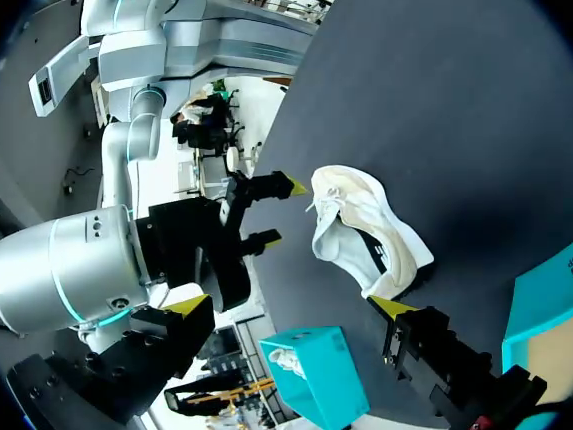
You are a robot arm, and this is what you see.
### Pick the nearer of point (262, 378) and point (418, 271).
[a] point (262, 378)
[b] point (418, 271)
b

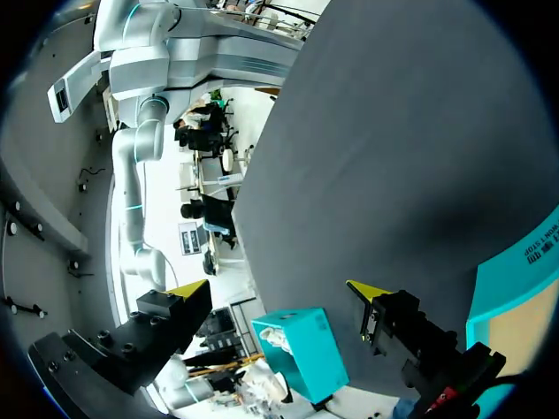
### Pick the nearer of point (332, 239) and point (228, 204).
[a] point (228, 204)
[b] point (332, 239)
b

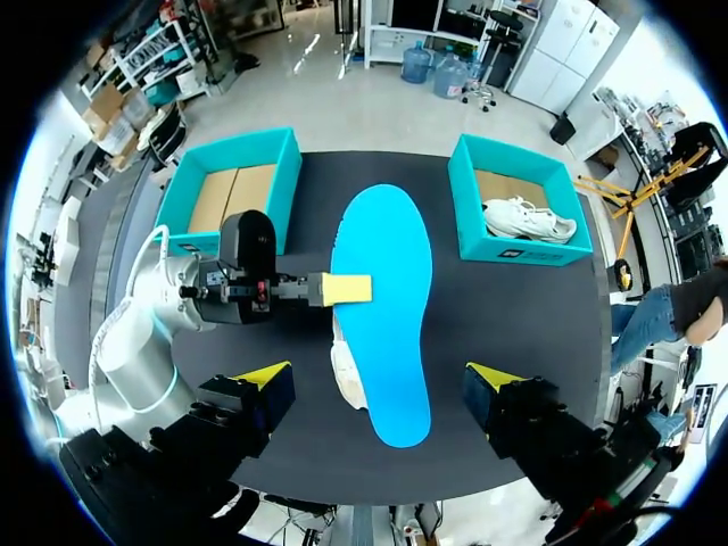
### Pick the nearer of point (356, 383) and point (281, 140).
[a] point (281, 140)
[b] point (356, 383)
b

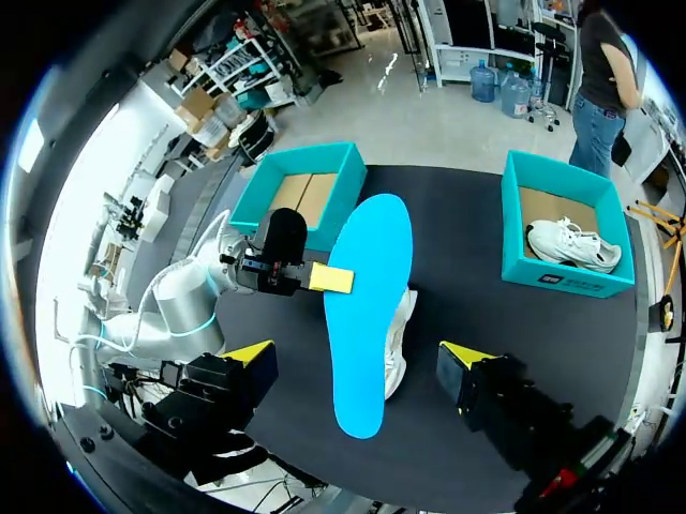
### Pick the nearer of point (442, 153) and point (351, 387).
[a] point (351, 387)
[b] point (442, 153)
a

